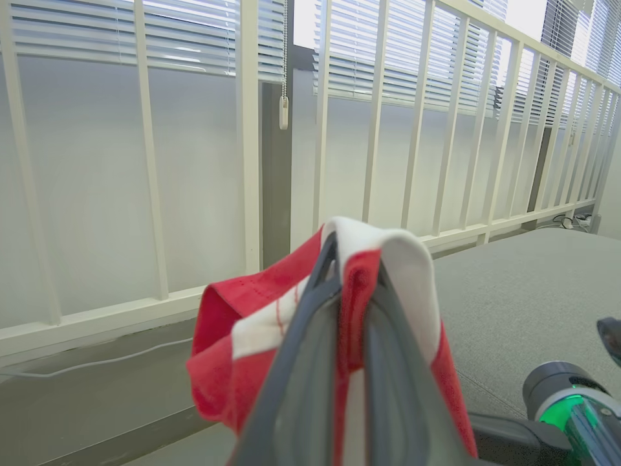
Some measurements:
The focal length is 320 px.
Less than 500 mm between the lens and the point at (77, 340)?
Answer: Nope
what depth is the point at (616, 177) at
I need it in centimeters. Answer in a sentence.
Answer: The point at (616, 177) appears at a camera distance of 211.1 cm.
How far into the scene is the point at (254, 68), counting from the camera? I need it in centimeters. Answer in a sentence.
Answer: The distance from the camera to the point at (254, 68) is 68.3 cm.
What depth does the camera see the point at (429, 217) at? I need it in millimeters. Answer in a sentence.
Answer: The point at (429, 217) lies at roughly 1338 mm from the camera.
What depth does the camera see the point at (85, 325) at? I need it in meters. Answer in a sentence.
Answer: The distance from the camera to the point at (85, 325) is 0.646 m.
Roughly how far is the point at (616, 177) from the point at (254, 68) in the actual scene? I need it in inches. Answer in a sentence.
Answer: Measured in 3D, the distance from the point at (616, 177) to the point at (254, 68) is 110.2 in.
